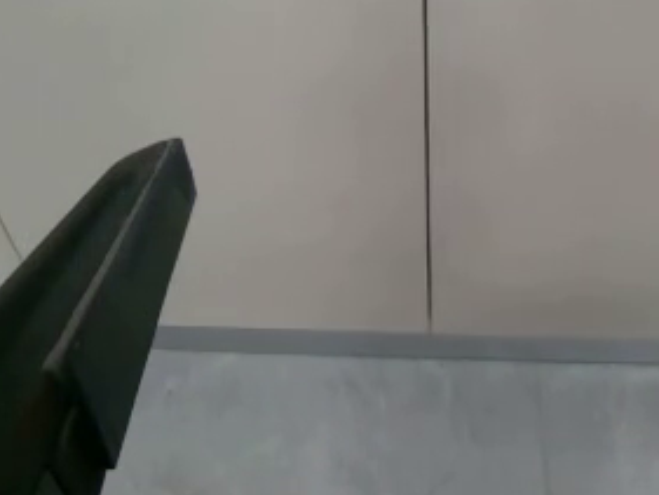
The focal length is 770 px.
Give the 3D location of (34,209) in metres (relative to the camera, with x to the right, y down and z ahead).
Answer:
(-0.266, -0.035, 0.728)

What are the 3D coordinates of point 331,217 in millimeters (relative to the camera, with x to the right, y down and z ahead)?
(5, -27, 687)

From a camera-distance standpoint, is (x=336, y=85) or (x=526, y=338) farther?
(x=526, y=338)

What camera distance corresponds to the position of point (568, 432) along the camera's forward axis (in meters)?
0.797

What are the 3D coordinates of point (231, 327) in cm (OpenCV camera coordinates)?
(-9.8, 8.2, 81.0)

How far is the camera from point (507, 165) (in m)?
0.620

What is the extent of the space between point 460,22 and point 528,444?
0.467 metres

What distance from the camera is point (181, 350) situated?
3.065 feet

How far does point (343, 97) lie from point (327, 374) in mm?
393

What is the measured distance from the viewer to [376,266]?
0.726 m

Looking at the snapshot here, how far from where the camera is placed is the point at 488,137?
0.604 meters

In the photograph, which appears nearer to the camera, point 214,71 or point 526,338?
point 214,71

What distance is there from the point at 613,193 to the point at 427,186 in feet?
0.522

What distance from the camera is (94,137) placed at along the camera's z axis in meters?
0.658

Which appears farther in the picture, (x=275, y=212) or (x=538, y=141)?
(x=275, y=212)

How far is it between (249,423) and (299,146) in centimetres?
35.8

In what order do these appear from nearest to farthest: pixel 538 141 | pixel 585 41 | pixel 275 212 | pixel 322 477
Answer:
1. pixel 585 41
2. pixel 538 141
3. pixel 275 212
4. pixel 322 477

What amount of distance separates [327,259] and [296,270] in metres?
0.035

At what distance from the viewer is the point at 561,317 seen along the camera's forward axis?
0.744 meters

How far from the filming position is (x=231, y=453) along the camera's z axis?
83.4 centimetres

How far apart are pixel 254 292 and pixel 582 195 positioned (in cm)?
33.2

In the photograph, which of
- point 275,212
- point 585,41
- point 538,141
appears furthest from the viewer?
point 275,212

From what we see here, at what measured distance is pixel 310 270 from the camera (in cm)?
73.9
